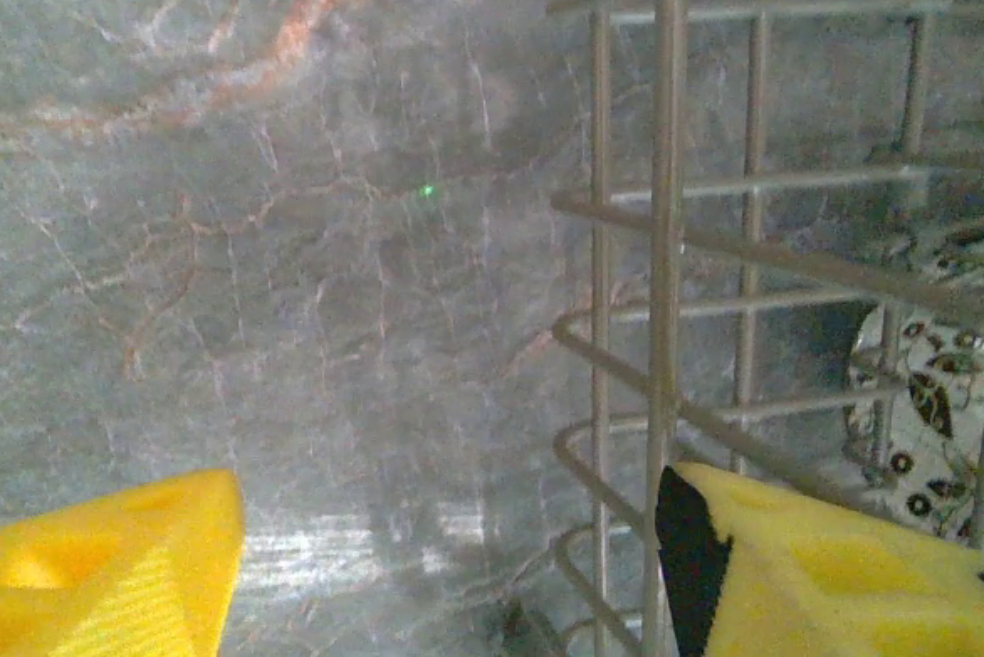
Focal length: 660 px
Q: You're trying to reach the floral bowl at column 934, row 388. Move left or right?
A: Right
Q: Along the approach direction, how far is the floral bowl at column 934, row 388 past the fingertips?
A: Approximately 11.2 cm
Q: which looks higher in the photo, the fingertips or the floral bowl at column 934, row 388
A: The floral bowl at column 934, row 388
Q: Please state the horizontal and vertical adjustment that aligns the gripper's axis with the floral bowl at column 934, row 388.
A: 16.4 cm right, then 6.5 cm down
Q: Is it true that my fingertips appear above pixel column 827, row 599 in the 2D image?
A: Yes
